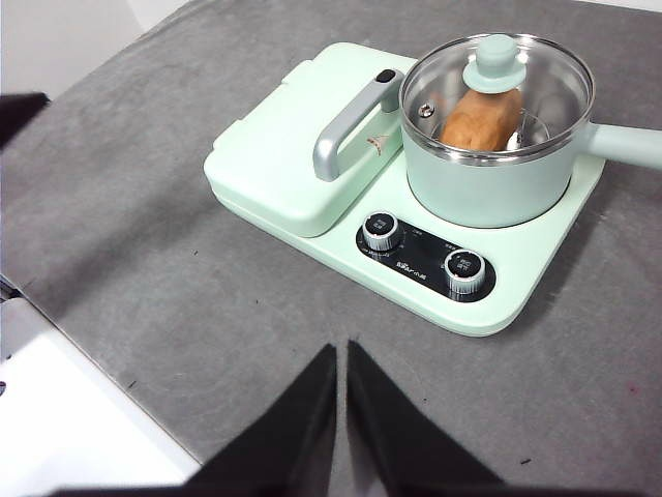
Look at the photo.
Hooking the orange-brown potato at <483, 119> and towing it rightward across the picture would take it which way, away from the centre or toward the centre?
Options: toward the centre | away from the centre
Answer: away from the centre
To make the centring error on the orange-brown potato at <483, 119> worse, should the camera be rotated right or left?
Options: right | left
Answer: left
